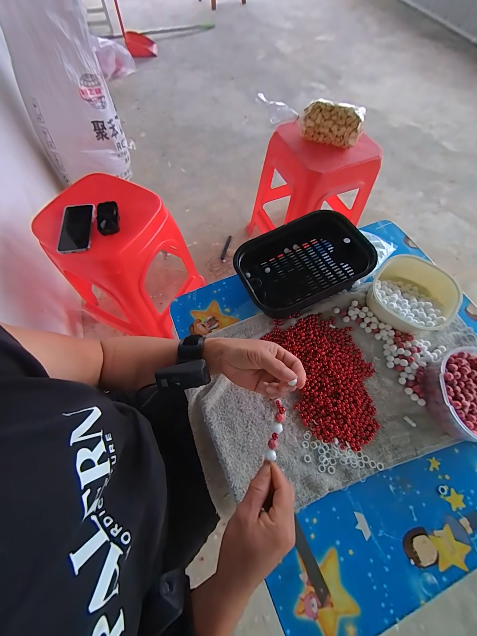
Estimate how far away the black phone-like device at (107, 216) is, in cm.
64.0
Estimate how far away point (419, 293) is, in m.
0.453
